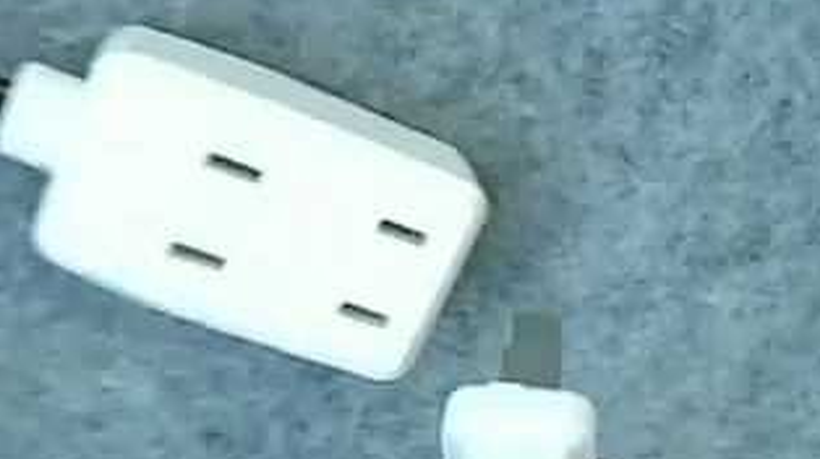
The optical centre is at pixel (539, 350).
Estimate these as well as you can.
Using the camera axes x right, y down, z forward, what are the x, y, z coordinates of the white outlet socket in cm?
-3.4, -1.7, 14.2

